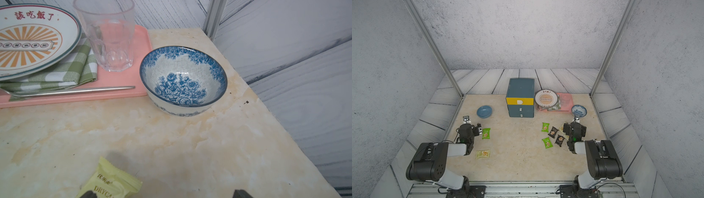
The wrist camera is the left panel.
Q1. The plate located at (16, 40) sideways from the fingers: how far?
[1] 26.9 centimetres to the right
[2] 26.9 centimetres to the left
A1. 2

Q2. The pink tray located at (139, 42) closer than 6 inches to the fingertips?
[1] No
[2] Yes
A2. 1

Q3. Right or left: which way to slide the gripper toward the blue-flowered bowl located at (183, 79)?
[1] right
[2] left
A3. 1

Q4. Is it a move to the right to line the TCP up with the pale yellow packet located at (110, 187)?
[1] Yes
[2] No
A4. 2

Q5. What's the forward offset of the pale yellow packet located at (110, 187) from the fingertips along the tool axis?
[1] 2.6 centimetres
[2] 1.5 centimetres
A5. 1

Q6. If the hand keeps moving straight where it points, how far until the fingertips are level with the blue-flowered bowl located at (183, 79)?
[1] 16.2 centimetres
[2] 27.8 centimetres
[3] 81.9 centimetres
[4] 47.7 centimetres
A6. 1

